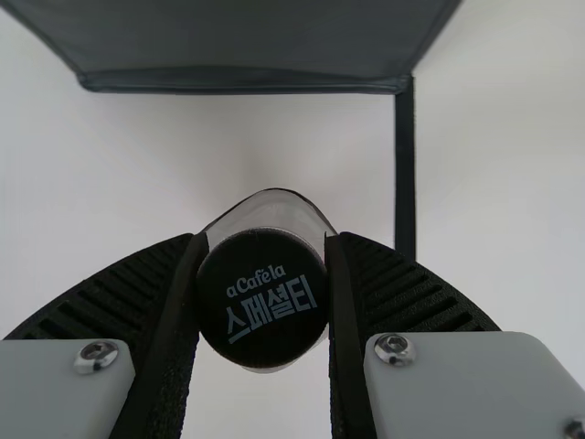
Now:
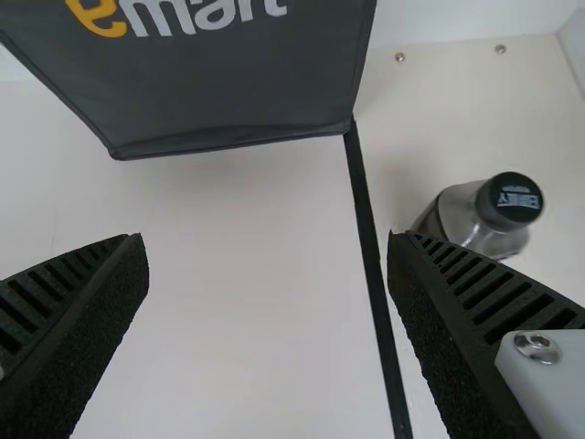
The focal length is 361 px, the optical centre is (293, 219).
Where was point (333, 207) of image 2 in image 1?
[367, 193]
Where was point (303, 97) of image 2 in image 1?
[356, 39]
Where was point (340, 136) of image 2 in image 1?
[390, 97]
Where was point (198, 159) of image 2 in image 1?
[199, 103]
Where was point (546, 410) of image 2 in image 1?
on the gripper
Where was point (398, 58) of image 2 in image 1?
out of view
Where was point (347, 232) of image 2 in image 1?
[380, 229]
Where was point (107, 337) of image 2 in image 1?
on the gripper
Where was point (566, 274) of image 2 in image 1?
out of view
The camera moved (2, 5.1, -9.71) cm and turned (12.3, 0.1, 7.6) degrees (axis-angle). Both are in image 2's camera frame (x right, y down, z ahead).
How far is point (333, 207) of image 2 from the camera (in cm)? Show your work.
In image 1: (367, 193)
Lens distortion: small
With the camera's turn undone = (367, 193) rotated by (-12.3, -0.1, -7.6) degrees = (368, 261)
Disparity in y = 261 - 207 = 54 px
Pixels from centre = 261 - 219 = 42 px
Depth = (focal length * move down - pixels from centre * move ahead) / disparity = (361 * 5.1 - 42 * (-9.71)) / 54 = (1841.1 - (-407.82)) / 54 = 2248.92 / 54 = 41.6 cm
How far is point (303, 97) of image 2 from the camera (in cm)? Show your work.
In image 1: (356, 39)
Lens distortion: small
With the camera's turn undone = (356, 39) rotated by (-12.3, -0.1, -7.6) degrees = (333, 122)
Disparity in x = 333 - 303 = 30 px
Pixels from centre = 333 - 293 = 40 px
Depth = (focal length * move right - pixels from centre * move ahead) / disparity = (361 * 2 - 40 * (-9.71)) / 30 = (722 - (-388.4)) / 30 = 1110.4 / 30 = 37.0 cm
